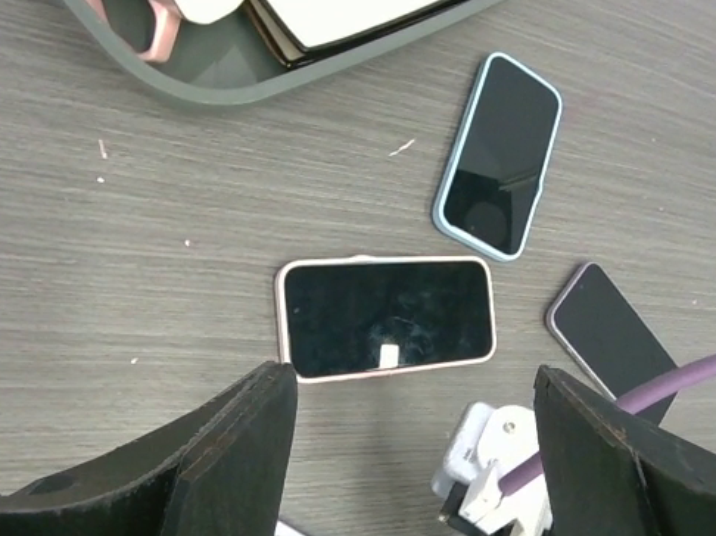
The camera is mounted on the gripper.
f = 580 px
| the dark phone at <610, 336> left/right from fingers | 15.5 cm right. |
| approach-axis distance from the fingertips to the dark phone at <610, 336> | 20.1 cm. |
| the blue phone at <498, 156> approach depth from the fingertips | 27.5 cm. |
| viewer distance to the pink phone at <385, 317> | 37.4 cm. |
